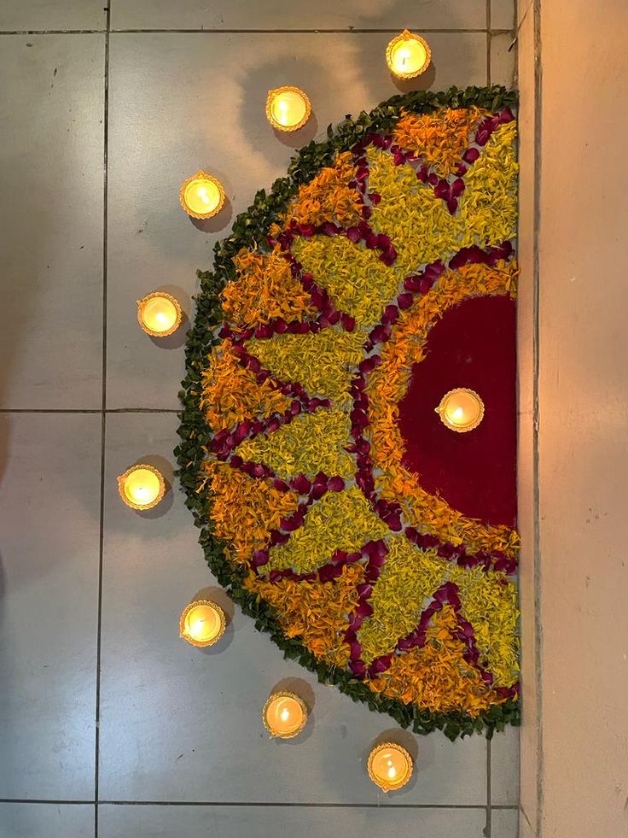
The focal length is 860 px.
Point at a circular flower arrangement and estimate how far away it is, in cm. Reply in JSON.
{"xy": [340, 400], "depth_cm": 135.4}
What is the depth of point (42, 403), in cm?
140.1
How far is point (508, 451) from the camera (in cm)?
133.2
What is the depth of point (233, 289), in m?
1.365
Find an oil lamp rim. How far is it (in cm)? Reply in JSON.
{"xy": [383, 782], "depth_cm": 131.3}
